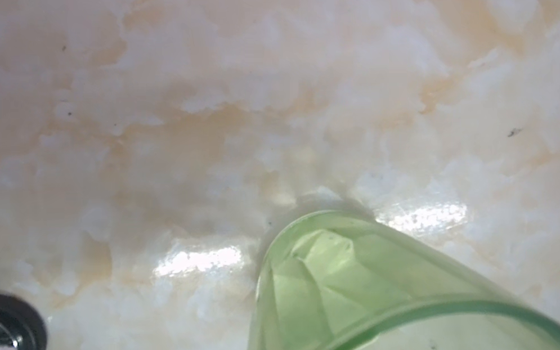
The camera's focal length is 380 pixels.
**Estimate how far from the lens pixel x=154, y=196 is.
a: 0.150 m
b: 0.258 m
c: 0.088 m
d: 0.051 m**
a

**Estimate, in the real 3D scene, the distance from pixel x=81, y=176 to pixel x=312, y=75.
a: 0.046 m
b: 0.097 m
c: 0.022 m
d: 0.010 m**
b

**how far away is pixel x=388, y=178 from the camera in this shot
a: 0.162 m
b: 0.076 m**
a

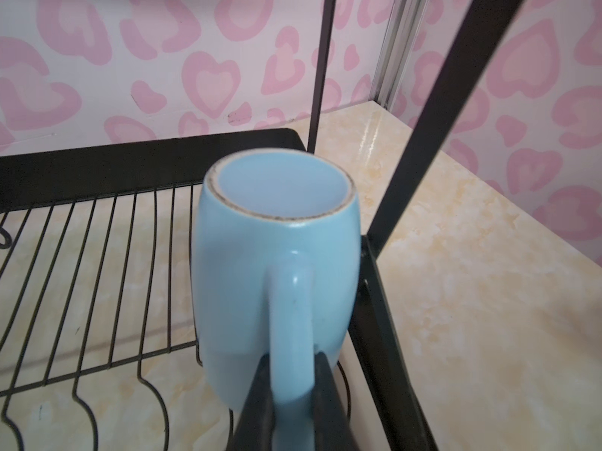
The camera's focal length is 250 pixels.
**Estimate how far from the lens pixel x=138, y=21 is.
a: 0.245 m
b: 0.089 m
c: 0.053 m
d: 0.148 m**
a

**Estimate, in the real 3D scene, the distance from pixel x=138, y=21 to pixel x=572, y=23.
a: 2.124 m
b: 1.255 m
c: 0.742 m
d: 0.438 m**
d

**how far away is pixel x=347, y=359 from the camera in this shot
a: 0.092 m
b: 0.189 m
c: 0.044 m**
b

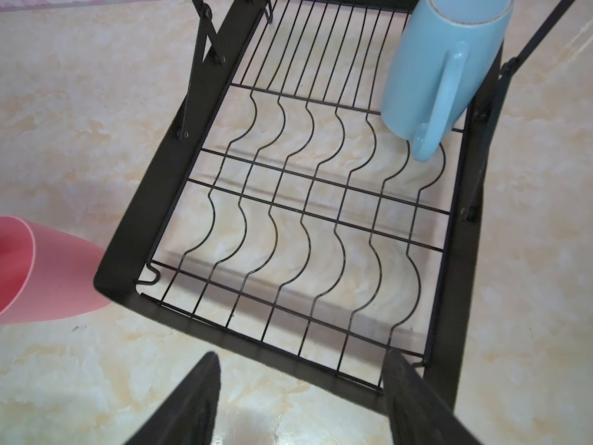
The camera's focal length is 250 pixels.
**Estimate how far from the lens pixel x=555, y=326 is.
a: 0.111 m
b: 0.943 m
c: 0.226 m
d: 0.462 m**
c

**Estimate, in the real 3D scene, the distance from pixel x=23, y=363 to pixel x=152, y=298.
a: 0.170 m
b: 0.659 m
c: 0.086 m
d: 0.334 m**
a

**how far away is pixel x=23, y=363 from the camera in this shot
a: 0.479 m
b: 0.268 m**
b

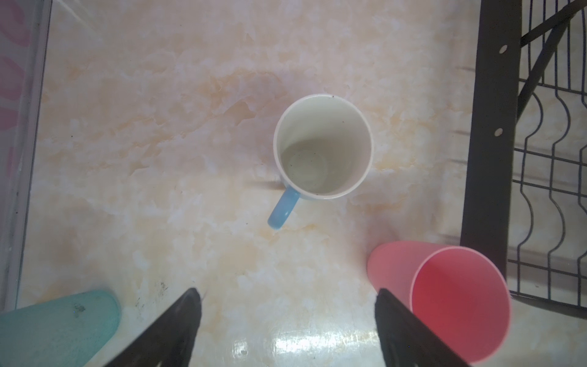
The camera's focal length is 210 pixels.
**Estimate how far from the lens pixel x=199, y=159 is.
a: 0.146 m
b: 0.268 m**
b

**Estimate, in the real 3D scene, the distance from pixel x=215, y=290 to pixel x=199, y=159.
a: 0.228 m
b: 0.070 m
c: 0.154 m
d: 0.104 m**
c

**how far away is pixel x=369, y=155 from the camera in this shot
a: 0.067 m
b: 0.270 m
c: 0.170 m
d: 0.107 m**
c

